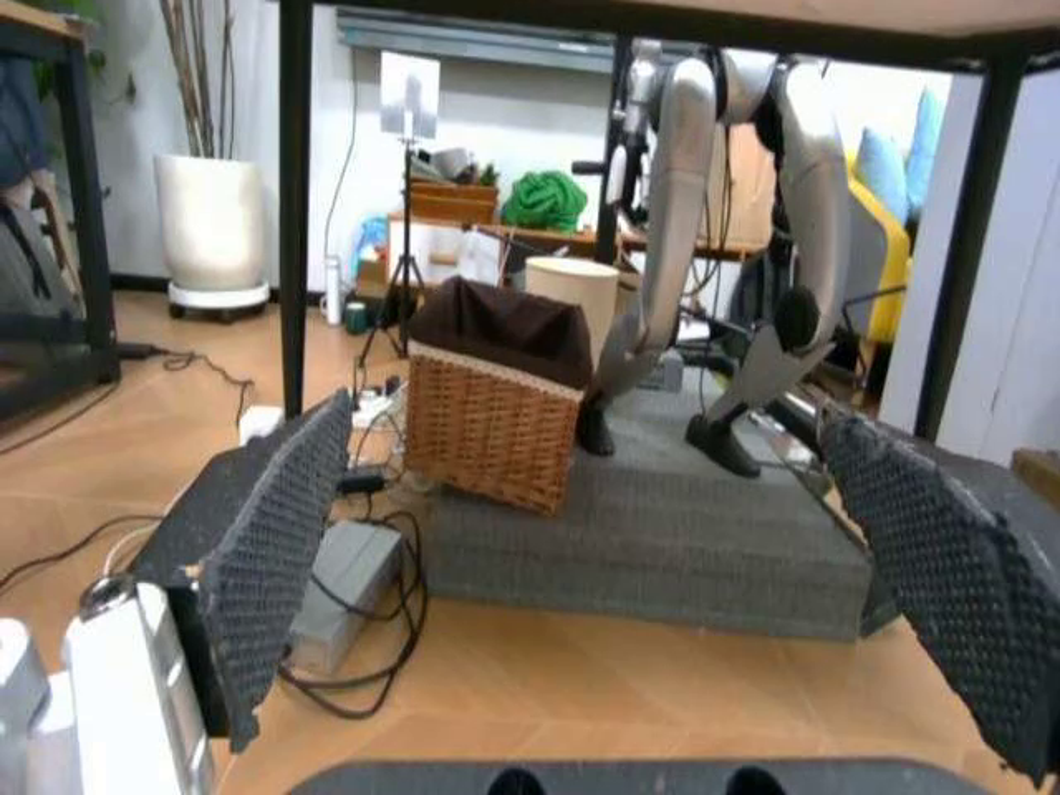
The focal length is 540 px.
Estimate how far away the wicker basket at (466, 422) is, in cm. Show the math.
True size ~ 29.0 cm
Edge pixels: (409, 406), (569, 453)
Size in pixels = sqrt((569 - 409)**2 + (453 - 406)**2) = 167 px
Depth = focal length * true size / size in pixels = 540 * 29.0 / 167 = 93.8 cm
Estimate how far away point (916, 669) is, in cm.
90.3
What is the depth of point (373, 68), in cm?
242.0
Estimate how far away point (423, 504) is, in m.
1.19
